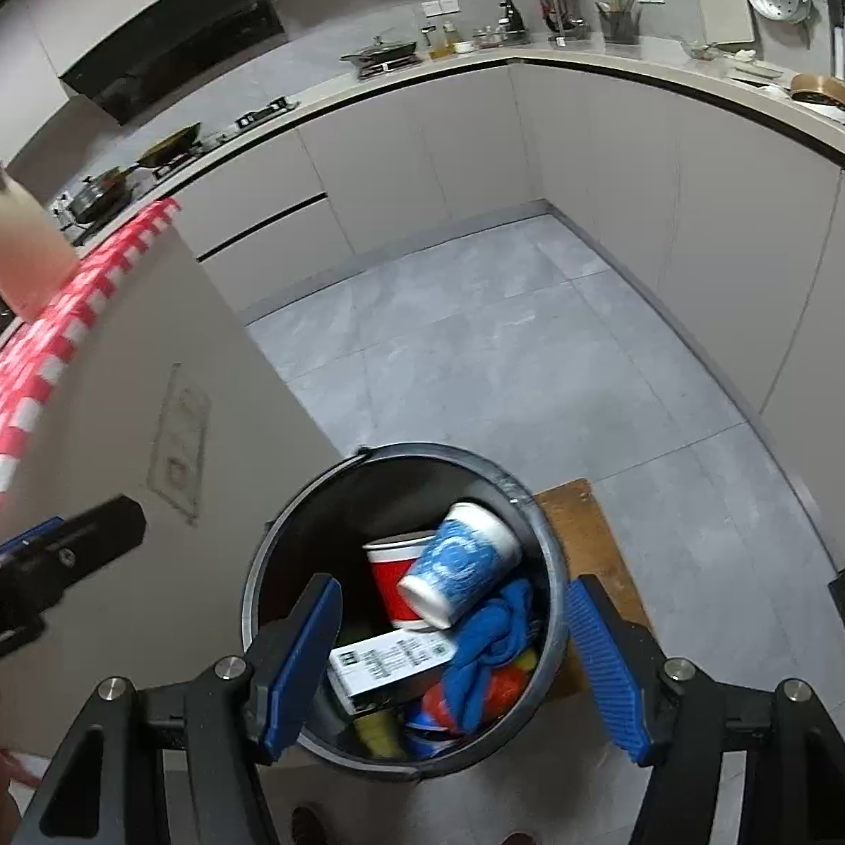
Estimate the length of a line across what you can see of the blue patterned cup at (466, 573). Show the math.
True size ≈ 6.3 cm
Edge pixels: (432, 539), (486, 593)
Size in pixels = √((486 − 432)² + (593 − 539)²) = 76 px
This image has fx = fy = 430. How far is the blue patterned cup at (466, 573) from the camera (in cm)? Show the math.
Distance = focal length × true size ÷ size in pixels = 430 × 6.3 ÷ 76 = 35.6 cm
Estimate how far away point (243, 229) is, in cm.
142.8
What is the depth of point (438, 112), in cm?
123.4
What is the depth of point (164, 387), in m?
0.426
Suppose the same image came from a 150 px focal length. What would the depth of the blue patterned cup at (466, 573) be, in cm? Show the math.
Distance = focal length × true size ÷ size in pixels = 150 × 6.3 ÷ 76 = 12.4 cm
